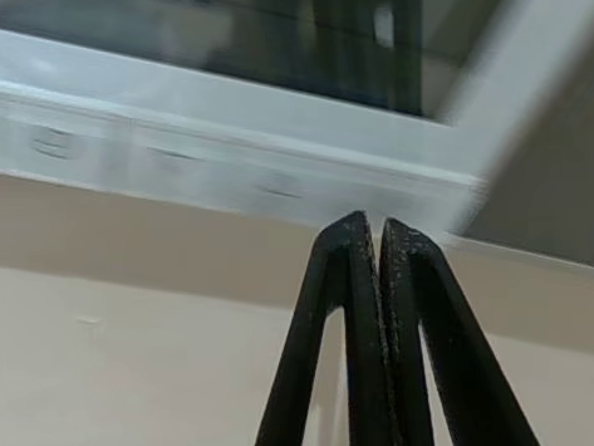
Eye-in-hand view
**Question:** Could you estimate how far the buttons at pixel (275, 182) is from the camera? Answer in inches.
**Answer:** It's about 4.8 in away.

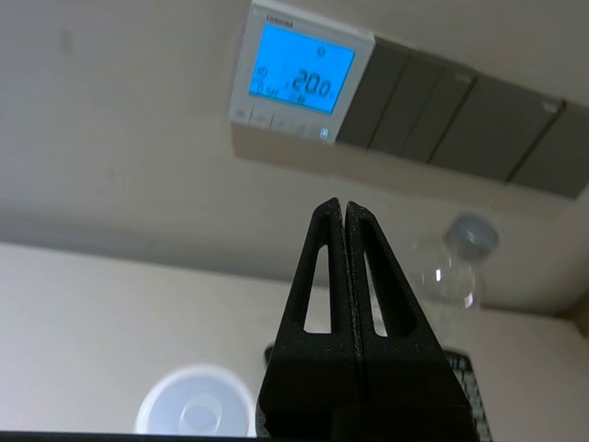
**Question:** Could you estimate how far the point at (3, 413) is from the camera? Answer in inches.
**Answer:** It's about 11.4 in away.

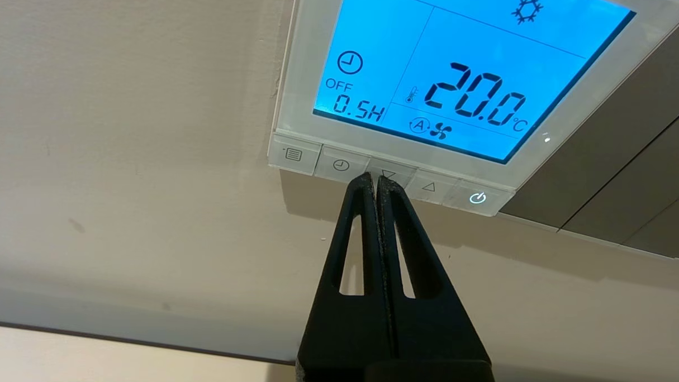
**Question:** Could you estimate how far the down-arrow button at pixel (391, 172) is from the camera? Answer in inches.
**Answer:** It's about 4.9 in away.

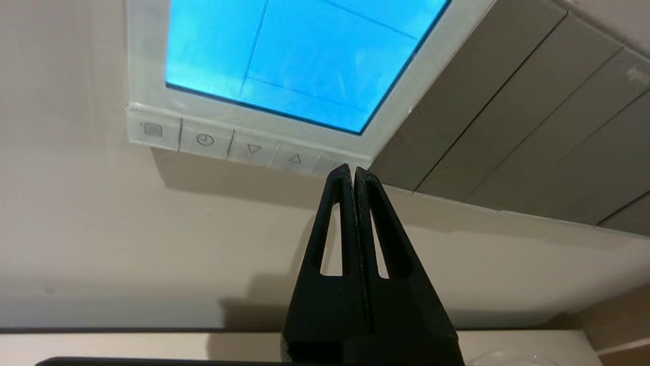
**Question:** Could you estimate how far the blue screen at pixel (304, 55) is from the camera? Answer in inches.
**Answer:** It's about 3.8 in away.

